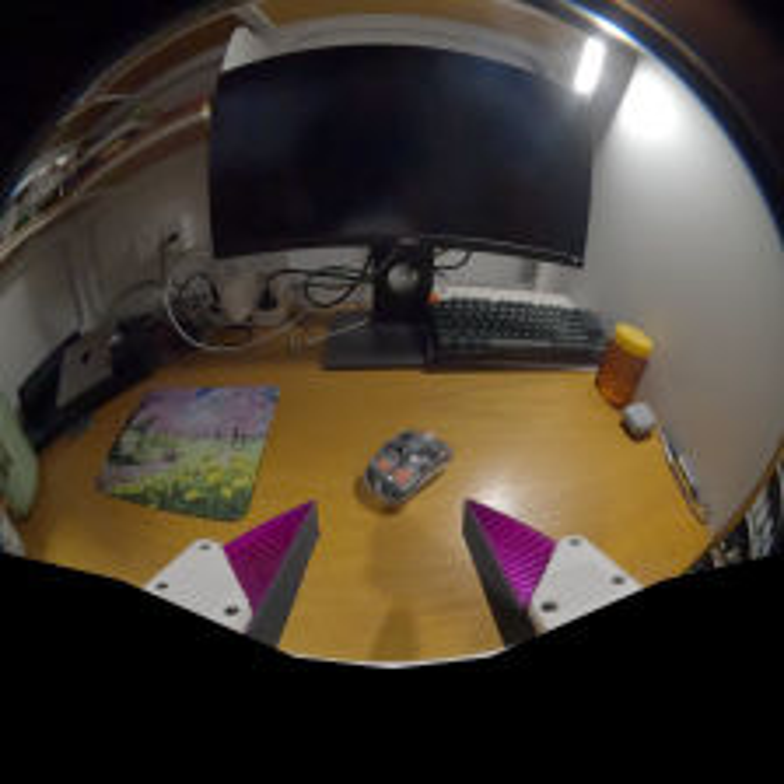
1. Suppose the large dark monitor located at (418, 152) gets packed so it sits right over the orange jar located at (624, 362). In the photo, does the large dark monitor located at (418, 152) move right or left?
Right.
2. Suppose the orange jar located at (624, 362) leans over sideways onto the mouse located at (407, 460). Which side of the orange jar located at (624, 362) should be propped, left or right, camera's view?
Left.
